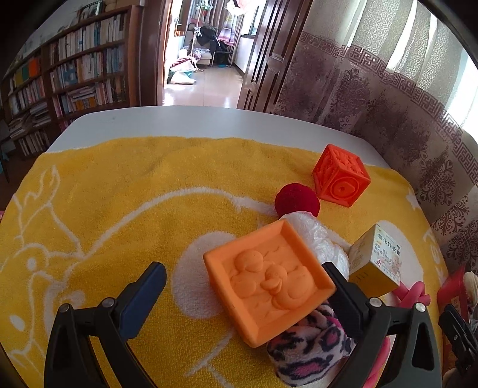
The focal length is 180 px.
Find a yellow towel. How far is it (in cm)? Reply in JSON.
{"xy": [119, 203], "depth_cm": 14.9}
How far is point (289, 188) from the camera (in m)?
0.160
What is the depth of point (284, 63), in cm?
71.4
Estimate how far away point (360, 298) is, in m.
0.067
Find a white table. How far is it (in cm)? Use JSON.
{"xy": [179, 119], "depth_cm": 27.0}
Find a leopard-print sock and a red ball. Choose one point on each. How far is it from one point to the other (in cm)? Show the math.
Leopard-print sock: pixel (311, 349), depth ≈ 7.2 cm
Red ball: pixel (297, 200), depth ≈ 15.5 cm
Difference in the image plane ≈ 8.4 cm
Depth difference = 15.5 - 7.2 = 8.3 cm
Total distance = √(difference in the image plane² + depth difference²) = √(8.4² + 8.3²) = 11.8 cm
